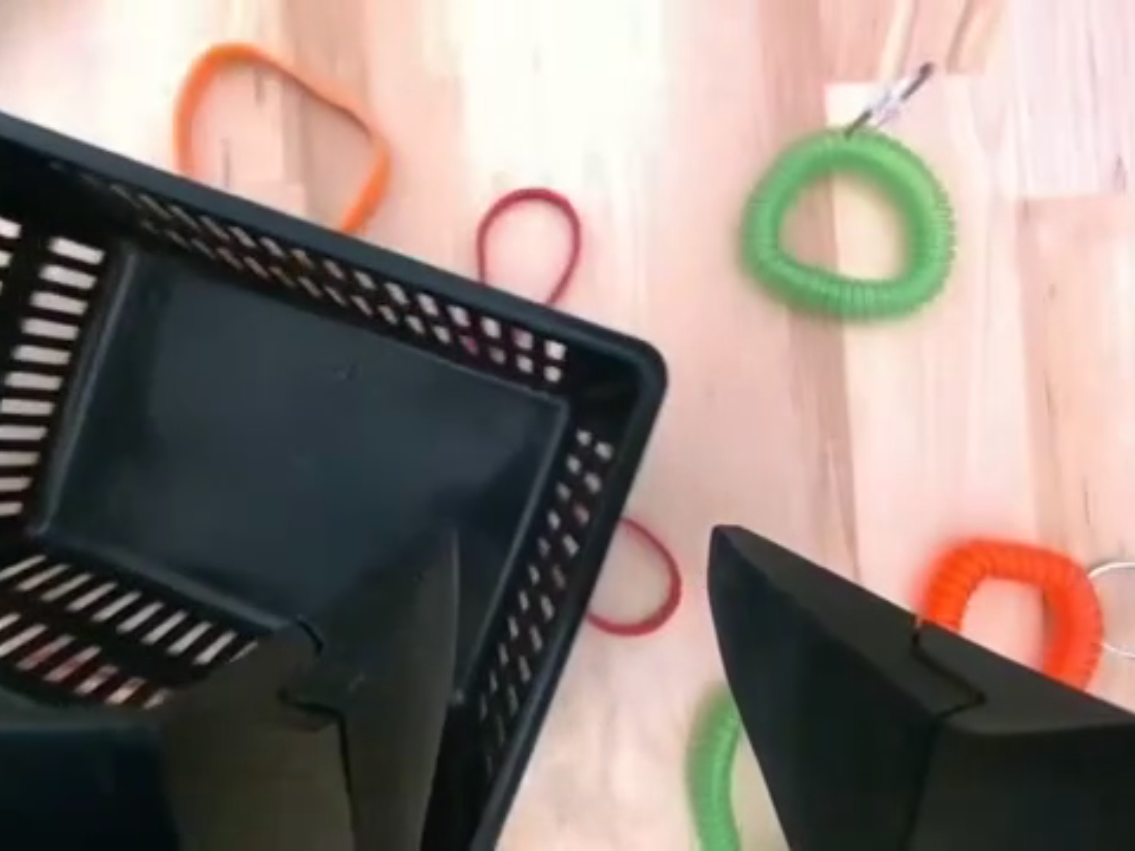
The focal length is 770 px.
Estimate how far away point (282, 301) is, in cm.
20.3
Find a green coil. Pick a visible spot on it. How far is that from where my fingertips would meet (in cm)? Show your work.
Where the fingertips would meet: at (590, 567), depth ≈ 11.0 cm
Green coil: at (868, 154), depth ≈ 19.4 cm
Ahead = object depth − fingertip depth = 19.4 − 11.0 = 8.4 cm
Right of the fingertips ≈ 7.9 cm
Down from the fingertips ≈ -9.0 cm
Straight-line distance = √(ahead² + right² + down²) = √(8.4² + 7.9² + (-9.0)²) = 14.6 cm
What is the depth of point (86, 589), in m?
0.194
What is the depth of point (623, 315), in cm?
20.1
